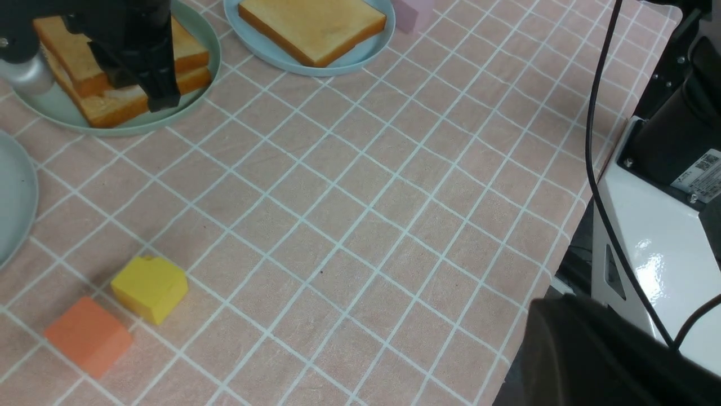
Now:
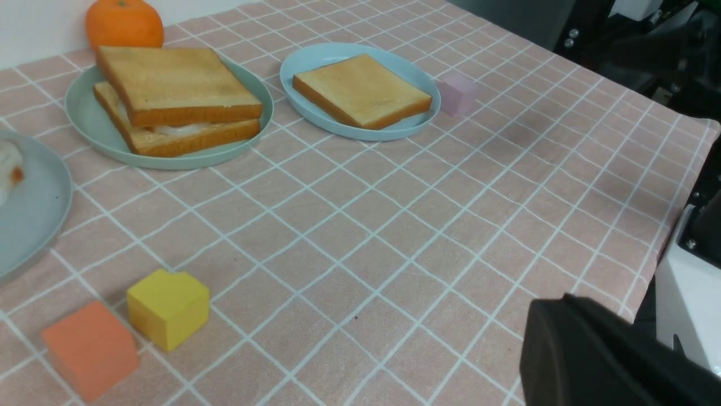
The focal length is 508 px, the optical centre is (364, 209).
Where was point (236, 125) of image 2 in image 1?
[187, 81]
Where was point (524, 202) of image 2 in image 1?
[477, 131]
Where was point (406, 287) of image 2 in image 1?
[365, 234]
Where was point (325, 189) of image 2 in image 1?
[284, 139]
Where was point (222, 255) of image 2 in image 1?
[192, 224]
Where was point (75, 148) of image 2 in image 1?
[28, 120]
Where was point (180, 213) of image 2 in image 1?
[145, 183]
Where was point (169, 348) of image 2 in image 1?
[157, 322]
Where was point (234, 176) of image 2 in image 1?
[191, 134]
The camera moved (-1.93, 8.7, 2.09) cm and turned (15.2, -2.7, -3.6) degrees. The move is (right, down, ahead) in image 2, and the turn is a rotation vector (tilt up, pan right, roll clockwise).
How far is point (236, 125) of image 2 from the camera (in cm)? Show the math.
Same point in image 1: (187, 81)
Lens distortion: small
With the camera's turn undone = (187, 81) rotated by (-15.2, 2.7, 3.6) degrees = (223, 210)
Disparity in y = 210 − 125 = 85 px
Pixels from centre = 210 − 209 = 1 px
Depth = (focal length × move down − pixels from centre × move ahead) / disparity = (508 × 8.7 − 1 × 2.09) / 85 = (4419.6 − 2.09) / 85 = 4417.51 / 85 = 52.0 cm
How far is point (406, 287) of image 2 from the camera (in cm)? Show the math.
Same point in image 1: (365, 234)
Lens distortion: small
With the camera's turn undone = (365, 234) rotated by (-15.2, 2.7, 3.6) degrees = (384, 375)
Disparity in y = 375 − 287 = 88 px
Pixels from centre = 375 − 209 = 166 px
Depth = (focal length × move down − pixels from centre × move ahead) / disparity = (508 × 8.7 − 166 × 2.09) / 88 = (4419.6 − 346.94) / 88 = 4072.66 / 88 = 46.3 cm
